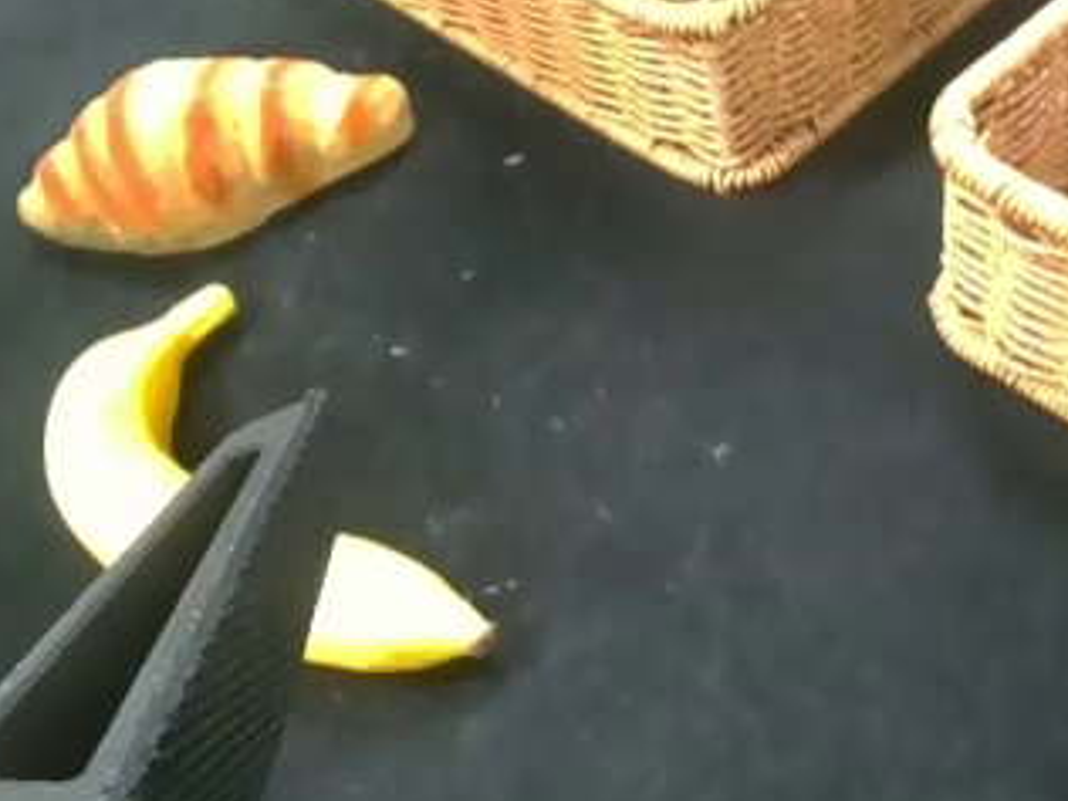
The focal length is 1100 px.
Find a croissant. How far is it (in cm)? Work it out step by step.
Pixel: (217, 133)
Edge pixels: (45, 155), (386, 155)
Apparent span = 386 − 45 = 341 px
Physical span ≈ 12.7 cm
Depth = focal length × physical span / apparent span = 1100 × 12.7 / 341 = 41.0 cm
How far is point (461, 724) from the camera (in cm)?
28.8
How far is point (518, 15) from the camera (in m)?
0.40
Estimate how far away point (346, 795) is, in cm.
28.3
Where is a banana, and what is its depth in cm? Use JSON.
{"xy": [400, 623], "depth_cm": 28.0}
